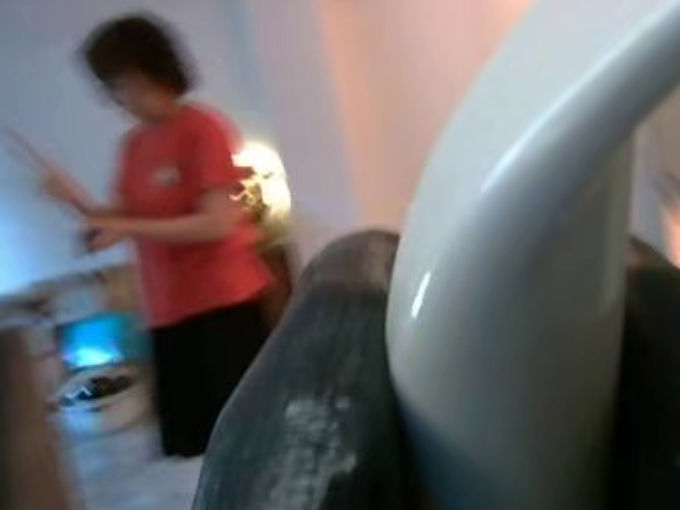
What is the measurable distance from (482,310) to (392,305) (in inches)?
0.40

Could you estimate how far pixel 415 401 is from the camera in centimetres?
6.1

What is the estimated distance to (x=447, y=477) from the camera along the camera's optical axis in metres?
0.06

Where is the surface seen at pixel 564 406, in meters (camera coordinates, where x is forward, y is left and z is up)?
(0.059, -0.019, -0.013)

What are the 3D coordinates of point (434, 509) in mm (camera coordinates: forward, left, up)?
(64, -9, -23)

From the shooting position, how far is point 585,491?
0.06 m

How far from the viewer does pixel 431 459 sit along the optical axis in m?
0.06

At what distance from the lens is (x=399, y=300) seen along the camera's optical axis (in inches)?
2.45

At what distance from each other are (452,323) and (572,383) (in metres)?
0.01

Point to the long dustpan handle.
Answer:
(548, 268)

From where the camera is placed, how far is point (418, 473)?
0.208ft

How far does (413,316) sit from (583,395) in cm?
1.6

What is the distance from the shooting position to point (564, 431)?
0.197 ft

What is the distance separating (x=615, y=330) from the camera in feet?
0.20
